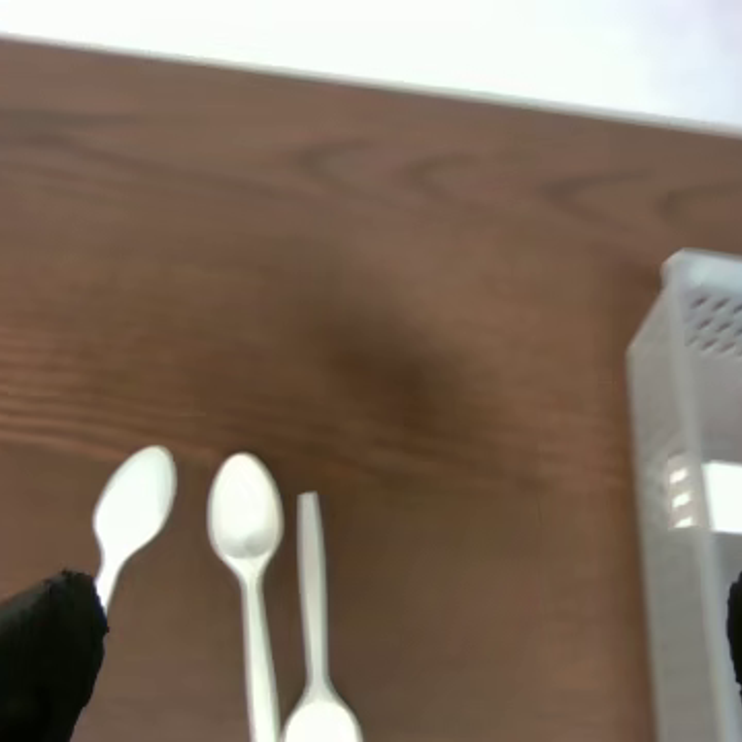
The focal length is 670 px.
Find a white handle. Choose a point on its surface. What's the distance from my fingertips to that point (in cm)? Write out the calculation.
Where the fingertips would meet: pixel (402, 609), depth ≈ 9.5 cm
White handle: pixel (310, 514), depth ≈ 37.8 cm
Forward = object depth - fingertip depth = 37.8 - 9.5 = 28.3 cm
Right of the fingertips ≈ -5.5 cm
Down from the fingertips ≈ 4.6 cm
Straight-line distance = √(forward² + right² + down²) = √(28.3² + (-5.5)² + 4.6²) = 29.2 cm
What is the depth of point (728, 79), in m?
0.550
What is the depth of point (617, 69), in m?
0.545
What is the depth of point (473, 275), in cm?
47.7
